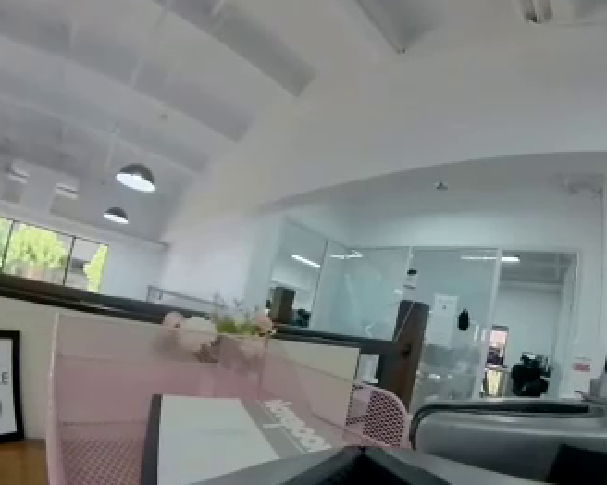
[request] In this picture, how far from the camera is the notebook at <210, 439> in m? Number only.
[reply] 0.16
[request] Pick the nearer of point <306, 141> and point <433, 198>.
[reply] point <306, 141>
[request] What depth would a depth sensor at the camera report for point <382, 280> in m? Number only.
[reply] 3.94
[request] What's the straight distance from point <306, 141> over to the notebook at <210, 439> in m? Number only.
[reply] 3.01
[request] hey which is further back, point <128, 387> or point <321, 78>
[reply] point <321, 78>
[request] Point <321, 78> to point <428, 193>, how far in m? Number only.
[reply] 2.05
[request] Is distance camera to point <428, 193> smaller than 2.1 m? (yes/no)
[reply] No.
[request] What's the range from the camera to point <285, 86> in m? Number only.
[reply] 3.28
